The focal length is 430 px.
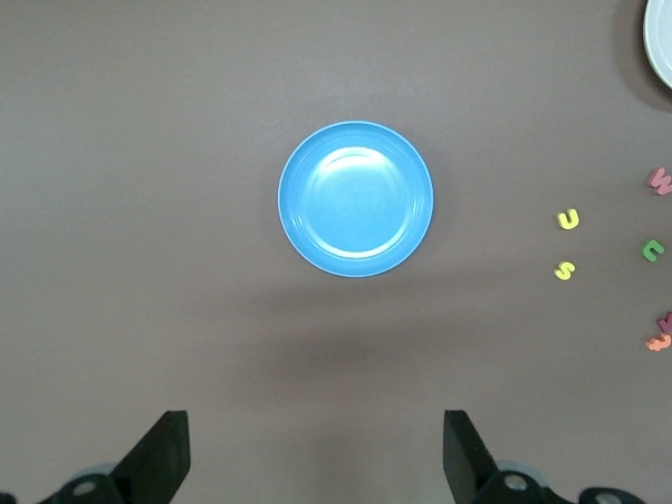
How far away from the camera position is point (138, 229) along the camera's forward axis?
592 millimetres

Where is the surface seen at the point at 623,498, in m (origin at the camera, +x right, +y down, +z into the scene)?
(0.063, 0.054, 0.092)

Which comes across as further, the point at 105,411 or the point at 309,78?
the point at 105,411

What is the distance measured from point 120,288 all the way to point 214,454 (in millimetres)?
280

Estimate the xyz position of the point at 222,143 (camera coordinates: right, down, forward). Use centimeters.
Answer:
(-14.8, -14.2, 56.9)

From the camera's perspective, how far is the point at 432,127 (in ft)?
1.821

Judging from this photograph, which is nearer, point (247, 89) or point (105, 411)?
point (247, 89)

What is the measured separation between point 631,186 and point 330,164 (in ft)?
1.296

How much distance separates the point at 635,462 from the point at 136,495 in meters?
0.743

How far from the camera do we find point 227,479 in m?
0.649

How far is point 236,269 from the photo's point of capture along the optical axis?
59.6 centimetres

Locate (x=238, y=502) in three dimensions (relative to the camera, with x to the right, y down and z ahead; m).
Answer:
(-0.149, 0.382, 0.654)

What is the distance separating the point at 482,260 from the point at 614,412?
299 millimetres

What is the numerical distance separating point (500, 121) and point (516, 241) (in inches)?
6.26

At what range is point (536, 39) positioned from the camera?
20.93 inches

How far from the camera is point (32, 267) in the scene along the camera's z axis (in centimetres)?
60.7

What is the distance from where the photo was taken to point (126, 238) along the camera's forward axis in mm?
595

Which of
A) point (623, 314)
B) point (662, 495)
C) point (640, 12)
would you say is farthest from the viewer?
point (662, 495)

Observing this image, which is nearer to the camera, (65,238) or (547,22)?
(547,22)

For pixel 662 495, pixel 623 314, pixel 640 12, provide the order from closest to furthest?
pixel 640 12, pixel 623 314, pixel 662 495

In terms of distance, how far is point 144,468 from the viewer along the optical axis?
0.385 feet

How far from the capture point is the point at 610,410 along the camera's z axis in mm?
605

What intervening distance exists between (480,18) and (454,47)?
45 mm
